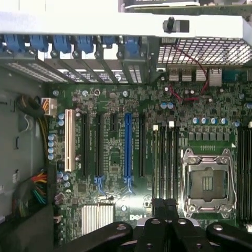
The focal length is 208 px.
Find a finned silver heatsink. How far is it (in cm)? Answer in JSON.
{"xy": [98, 217], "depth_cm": 29.2}
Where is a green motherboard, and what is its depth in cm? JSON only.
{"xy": [144, 157], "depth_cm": 30.2}
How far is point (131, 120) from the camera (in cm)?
30.3
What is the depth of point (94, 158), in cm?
30.1
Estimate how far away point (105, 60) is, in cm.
19.8
